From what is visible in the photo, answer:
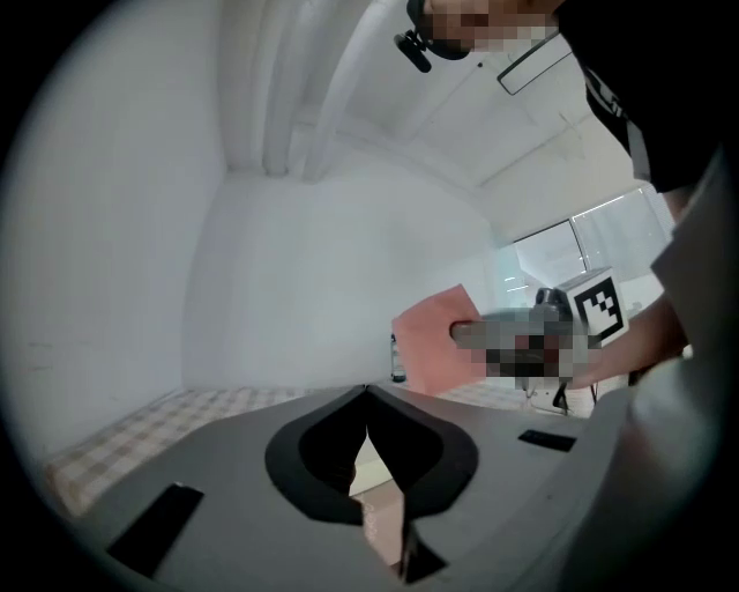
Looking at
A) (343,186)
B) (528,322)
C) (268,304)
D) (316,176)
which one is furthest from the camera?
(343,186)

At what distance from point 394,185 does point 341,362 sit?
1.403 metres

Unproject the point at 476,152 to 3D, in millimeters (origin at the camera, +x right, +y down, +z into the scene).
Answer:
(1776, -2407, 2142)

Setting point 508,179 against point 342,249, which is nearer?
point 342,249

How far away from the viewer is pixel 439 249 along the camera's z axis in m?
1.348

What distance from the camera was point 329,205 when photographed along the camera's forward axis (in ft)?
3.270

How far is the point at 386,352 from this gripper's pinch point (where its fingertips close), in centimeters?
86.4

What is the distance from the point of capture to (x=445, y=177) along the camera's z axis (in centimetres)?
198.0

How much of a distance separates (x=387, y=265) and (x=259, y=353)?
0.842m

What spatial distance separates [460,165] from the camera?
8.092 feet

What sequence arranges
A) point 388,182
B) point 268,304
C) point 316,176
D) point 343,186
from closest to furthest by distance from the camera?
point 268,304 < point 316,176 < point 343,186 < point 388,182

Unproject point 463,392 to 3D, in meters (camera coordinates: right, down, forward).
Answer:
(0.373, 0.387, 0.594)

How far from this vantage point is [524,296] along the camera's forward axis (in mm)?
2042

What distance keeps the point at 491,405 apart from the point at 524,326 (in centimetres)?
51.1

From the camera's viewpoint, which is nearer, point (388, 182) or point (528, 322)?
point (528, 322)

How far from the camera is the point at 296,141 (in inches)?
30.98

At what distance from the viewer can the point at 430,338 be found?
21.9 cm

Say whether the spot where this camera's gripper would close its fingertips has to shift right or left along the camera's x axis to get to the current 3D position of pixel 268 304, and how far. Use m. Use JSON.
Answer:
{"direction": "left", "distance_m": 0.476}

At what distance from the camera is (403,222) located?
4.064 feet

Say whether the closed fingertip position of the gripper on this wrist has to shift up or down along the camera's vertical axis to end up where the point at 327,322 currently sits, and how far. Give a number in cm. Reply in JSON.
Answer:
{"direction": "down", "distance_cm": 7.6}

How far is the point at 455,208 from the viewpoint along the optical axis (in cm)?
169.1

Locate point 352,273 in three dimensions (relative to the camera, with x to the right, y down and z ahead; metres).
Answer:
(-0.096, -0.124, 0.955)

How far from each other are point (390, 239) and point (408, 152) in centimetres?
176.7

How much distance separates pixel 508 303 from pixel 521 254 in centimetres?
118.4

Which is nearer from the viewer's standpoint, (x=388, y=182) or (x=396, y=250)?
(x=396, y=250)

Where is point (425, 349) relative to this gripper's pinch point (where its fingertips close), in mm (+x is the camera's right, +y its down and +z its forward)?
(66, 19, 111)

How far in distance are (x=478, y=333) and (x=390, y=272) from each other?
35.95 inches
